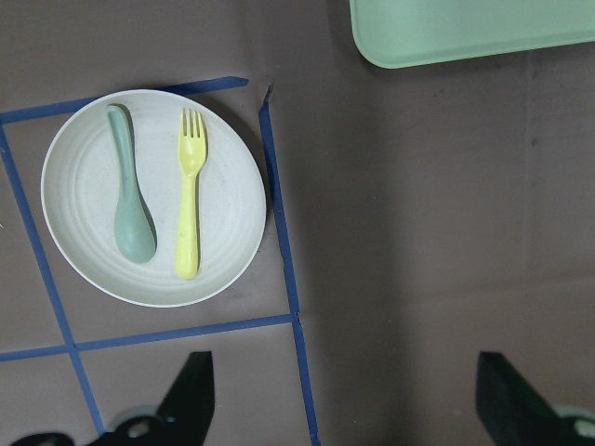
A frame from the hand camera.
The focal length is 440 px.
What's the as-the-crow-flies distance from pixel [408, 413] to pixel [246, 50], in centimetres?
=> It's about 43.1 centimetres.
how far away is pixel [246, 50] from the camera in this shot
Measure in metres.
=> Maybe 0.379 metres.
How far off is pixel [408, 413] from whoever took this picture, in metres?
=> Pixel [408, 413] sits about 0.507 metres away.
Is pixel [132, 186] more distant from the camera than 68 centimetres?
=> No.
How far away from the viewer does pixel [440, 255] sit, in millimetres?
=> The camera is 444 millimetres from pixel [440, 255].
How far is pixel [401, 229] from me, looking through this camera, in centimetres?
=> Looks like 43.5 centimetres.
